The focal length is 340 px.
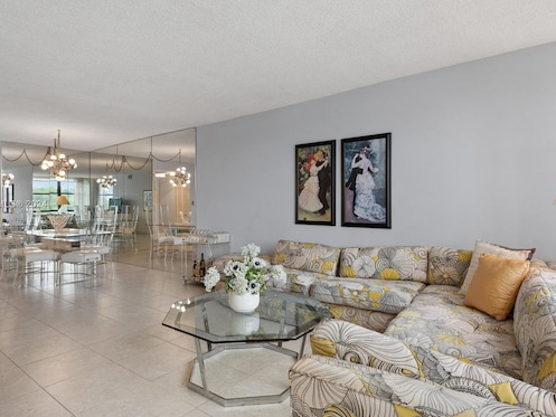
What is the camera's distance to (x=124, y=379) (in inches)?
93.9

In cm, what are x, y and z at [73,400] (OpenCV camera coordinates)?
(-129, 121, 212)

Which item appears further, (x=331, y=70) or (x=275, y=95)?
(x=275, y=95)

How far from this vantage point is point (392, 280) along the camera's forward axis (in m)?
3.45

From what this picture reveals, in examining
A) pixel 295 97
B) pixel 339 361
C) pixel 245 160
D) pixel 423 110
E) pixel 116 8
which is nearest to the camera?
pixel 339 361

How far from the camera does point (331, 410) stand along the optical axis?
37.9 inches

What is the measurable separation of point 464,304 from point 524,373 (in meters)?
1.27

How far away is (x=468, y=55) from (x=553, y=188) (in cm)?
137

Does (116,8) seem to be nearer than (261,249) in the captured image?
Yes

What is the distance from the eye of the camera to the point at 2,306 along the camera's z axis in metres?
3.96

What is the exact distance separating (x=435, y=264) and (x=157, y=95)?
3575mm

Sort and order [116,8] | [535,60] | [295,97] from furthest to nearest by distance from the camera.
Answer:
1. [295,97]
2. [535,60]
3. [116,8]

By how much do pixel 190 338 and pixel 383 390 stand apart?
2553 mm

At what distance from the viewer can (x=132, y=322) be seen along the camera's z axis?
3534mm

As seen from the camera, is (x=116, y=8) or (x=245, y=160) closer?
(x=116, y=8)

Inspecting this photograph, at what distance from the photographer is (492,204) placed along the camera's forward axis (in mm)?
3266

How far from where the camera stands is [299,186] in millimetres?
4469

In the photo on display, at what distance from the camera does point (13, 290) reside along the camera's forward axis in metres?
4.77

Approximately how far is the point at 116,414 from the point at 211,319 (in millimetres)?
776

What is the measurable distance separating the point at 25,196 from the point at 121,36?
6.42 meters

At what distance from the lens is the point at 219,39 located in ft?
8.92

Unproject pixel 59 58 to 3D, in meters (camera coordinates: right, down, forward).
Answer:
(-1.96, -1.34, 2.98)

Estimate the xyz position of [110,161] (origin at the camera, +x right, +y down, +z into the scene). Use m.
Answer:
(-3.68, -1.03, 7.34)
